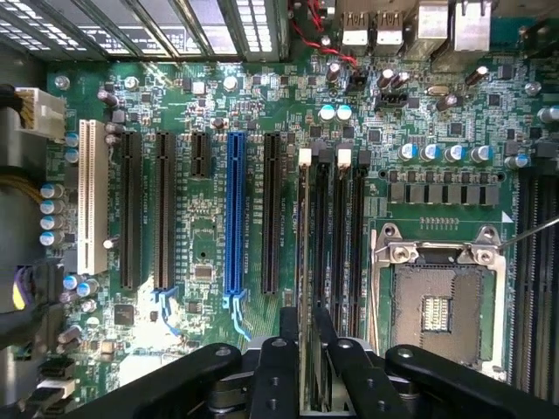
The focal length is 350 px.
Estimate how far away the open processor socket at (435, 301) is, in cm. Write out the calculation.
Real size ~ 7.9 cm
Opposite edges: (369, 301), (505, 302)
Size in pixels = sqrt((505 - 369)**2 + (302 - 301)**2) = 136 px
Depth = focal length * real size / size in pixels = 350 * 7.9 / 136 = 20.3 cm
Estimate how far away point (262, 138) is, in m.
0.199
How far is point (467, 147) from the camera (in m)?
0.193
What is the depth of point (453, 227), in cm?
19.4
